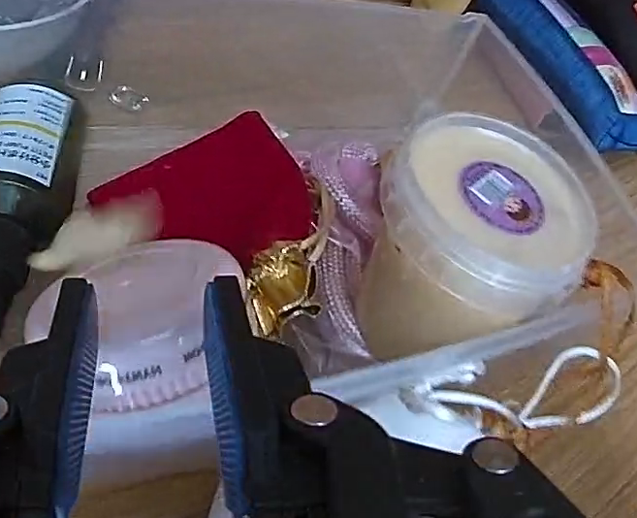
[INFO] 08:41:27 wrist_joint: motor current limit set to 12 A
<question>camera to the point near (147, 296) distance pls
Use a full sentence.</question>
<answer>The scene depth at the point near (147, 296) is 0.144 m.</answer>
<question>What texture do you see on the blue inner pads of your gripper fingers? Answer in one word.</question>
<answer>Ridged</answer>
<question>Find the depth of the cream tub near (487, 238). Use a full sentence.</question>
<answer>Measured from the camera, the cream tub near (487, 238) is 0.156 m away.</answer>
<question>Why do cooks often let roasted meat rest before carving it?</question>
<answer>Resting helps the meat hold on to its juices when it is cut.</answer>
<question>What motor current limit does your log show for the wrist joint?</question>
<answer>12 A</answer>
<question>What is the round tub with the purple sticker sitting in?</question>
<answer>The round tub is in a clear plastic bin.</answer>
<question>Tell me the distance between the red pouch near (206, 179) and the point near (147, 296). Use a full sentence.</question>
<answer>The 3D distance between the red pouch near (206, 179) and the point near (147, 296) comes to 0.085 m.</answer>
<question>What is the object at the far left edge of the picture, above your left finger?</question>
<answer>A dark bottle with a label</answer>
